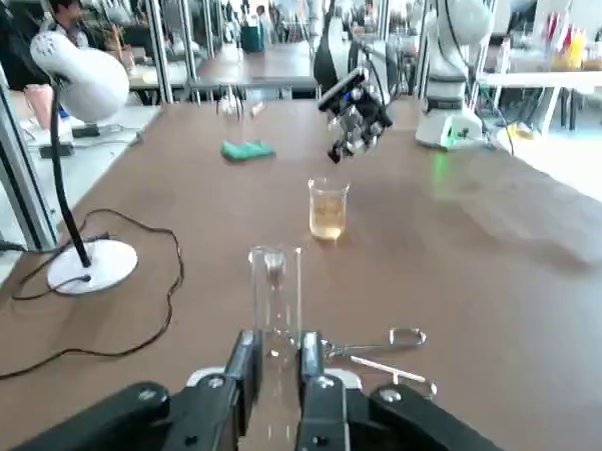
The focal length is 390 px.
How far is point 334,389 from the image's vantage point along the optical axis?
0.345 ft

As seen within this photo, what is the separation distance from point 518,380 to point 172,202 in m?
0.730

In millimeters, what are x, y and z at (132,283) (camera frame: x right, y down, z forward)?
(-270, 93, 621)

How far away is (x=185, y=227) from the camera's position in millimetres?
781

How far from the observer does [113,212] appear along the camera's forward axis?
83.6 centimetres

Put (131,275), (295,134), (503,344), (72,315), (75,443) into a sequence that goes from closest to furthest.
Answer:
(75,443) → (503,344) → (72,315) → (131,275) → (295,134)

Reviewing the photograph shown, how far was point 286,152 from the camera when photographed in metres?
1.168

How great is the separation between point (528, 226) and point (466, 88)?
58.9 cm

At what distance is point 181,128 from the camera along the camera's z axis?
1402mm

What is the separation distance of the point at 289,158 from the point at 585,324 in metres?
0.800

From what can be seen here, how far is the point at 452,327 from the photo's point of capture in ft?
1.755

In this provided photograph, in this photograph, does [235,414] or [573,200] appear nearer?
[235,414]

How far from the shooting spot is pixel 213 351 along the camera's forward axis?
0.498 metres

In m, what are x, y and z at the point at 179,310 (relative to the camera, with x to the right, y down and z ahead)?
(-0.177, 0.124, 0.567)

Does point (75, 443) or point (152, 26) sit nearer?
point (75, 443)

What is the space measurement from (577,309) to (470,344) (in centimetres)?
19.4

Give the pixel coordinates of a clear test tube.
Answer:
[272,298]

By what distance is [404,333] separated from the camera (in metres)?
0.525
